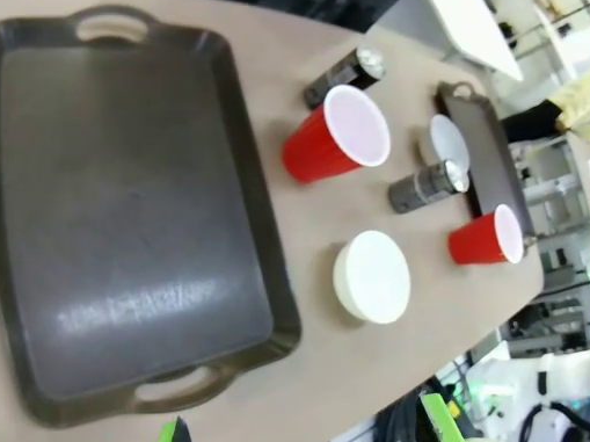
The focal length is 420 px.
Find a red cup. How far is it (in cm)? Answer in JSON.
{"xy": [343, 137], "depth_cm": 45.6}
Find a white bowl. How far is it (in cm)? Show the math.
Location: (371, 269)
Endpoints: (371, 231), (371, 321)
Size in the image = 321 − 231 = 90 px
Real size ≈ 11.7 cm
Distance from the camera = focal length × real size / size in the image = 420 × 11.7 / 90 = 54.6 cm
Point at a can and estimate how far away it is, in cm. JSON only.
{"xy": [361, 67], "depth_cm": 51.0}
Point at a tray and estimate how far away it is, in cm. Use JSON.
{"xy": [139, 261], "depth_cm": 38.4}
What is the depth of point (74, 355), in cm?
32.9
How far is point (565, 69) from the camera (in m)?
3.36
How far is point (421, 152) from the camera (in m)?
0.72
